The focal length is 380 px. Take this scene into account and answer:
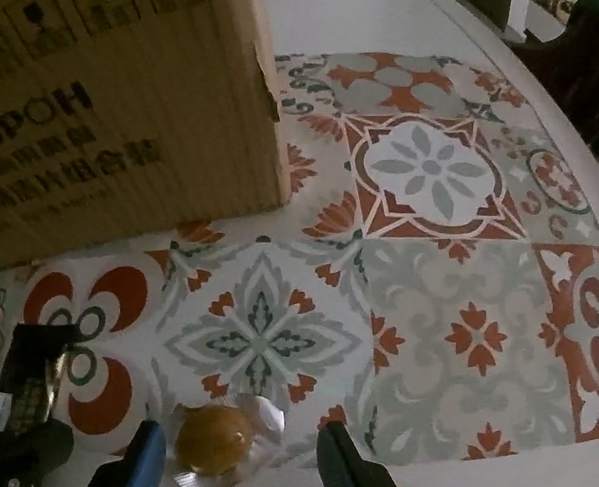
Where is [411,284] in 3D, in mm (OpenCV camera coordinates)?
(48, 16, 160)

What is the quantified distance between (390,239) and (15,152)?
0.164m

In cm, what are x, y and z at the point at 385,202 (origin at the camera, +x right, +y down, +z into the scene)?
(4.3, -2.1, 18.7)

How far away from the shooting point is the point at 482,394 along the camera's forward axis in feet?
0.427

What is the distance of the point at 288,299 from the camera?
0.519ft

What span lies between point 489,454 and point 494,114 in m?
0.213

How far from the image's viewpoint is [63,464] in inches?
4.60

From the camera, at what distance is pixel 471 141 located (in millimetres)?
215

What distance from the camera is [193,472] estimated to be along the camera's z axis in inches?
4.56

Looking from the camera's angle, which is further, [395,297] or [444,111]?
[444,111]

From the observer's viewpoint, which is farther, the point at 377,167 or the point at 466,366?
the point at 377,167

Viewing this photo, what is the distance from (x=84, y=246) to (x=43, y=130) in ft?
0.262

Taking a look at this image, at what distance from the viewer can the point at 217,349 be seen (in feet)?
0.481

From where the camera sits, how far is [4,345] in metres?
0.152

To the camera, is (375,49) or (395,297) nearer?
(395,297)

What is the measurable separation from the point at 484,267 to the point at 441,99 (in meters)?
0.135

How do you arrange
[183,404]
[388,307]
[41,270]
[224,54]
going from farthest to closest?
[41,270] > [388,307] > [183,404] > [224,54]

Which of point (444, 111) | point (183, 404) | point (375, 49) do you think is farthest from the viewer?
point (375, 49)

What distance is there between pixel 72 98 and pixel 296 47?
0.751ft

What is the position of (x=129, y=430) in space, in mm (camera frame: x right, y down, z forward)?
(-66, 72, 127)

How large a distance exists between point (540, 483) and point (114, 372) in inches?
7.23

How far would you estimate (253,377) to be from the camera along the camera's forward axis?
139 millimetres

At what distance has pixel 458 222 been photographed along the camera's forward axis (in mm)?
178
